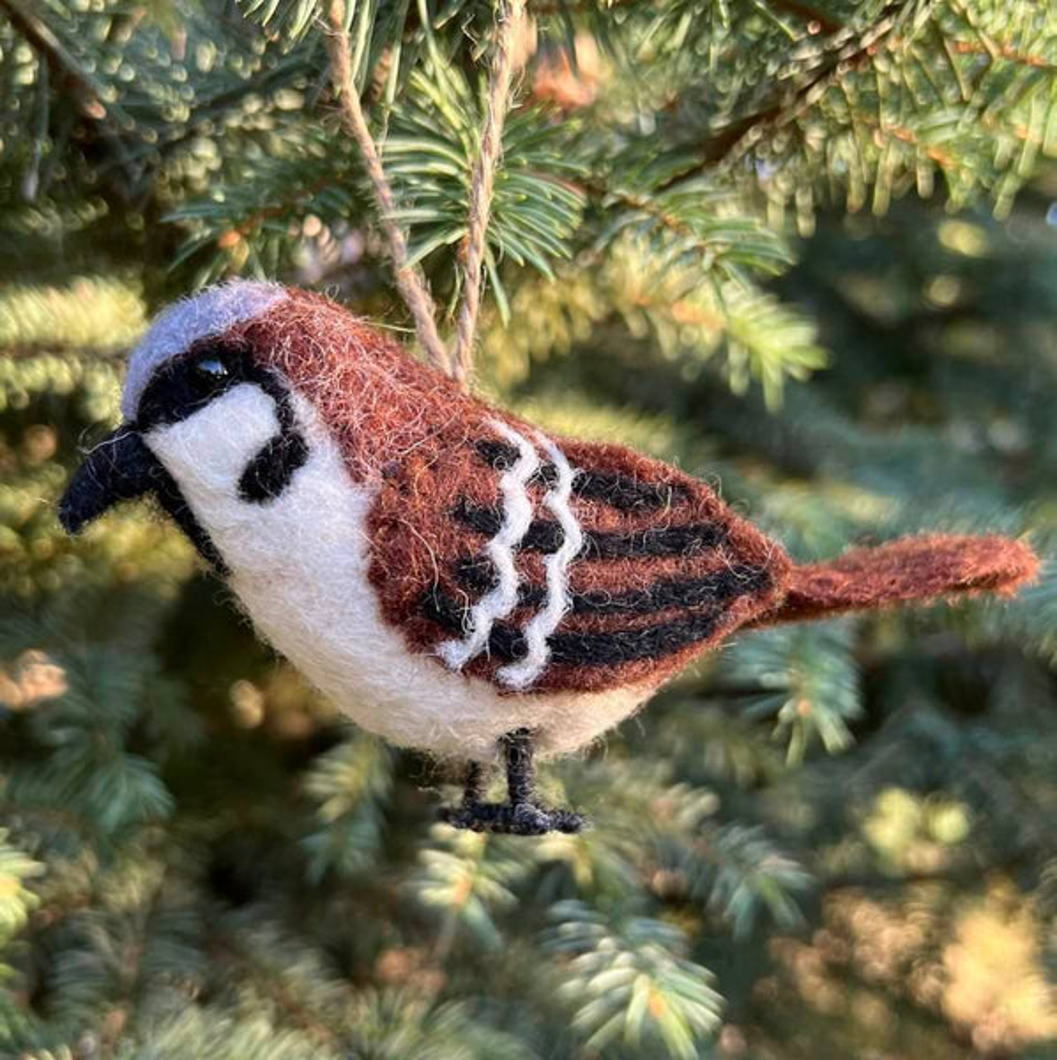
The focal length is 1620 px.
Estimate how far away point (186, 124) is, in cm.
24.7
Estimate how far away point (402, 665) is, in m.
0.200
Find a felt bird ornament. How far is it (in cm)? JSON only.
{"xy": [456, 537], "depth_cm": 19.8}
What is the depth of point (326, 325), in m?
0.196
